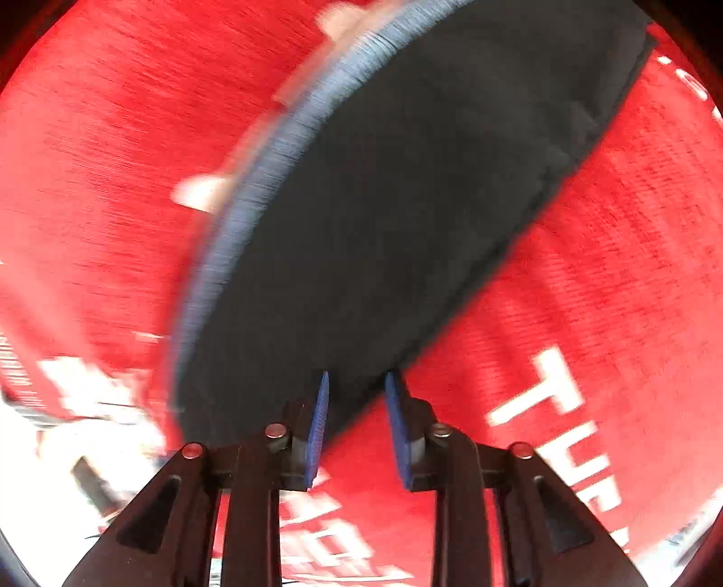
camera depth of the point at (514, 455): 6.1 centimeters
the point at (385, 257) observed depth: 13.7 centimeters
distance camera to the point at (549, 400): 10.0 centimeters
